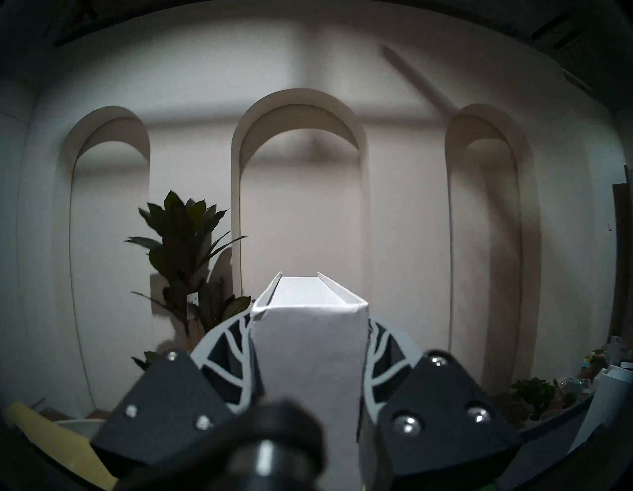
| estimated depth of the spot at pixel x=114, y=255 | 57.5 in |
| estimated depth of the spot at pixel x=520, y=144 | 60.0 in |
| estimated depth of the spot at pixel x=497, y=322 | 63.8 in |
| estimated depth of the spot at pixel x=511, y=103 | 56.7 in |
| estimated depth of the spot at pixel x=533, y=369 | 56.4 in |
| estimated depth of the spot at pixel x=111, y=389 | 57.5 in |
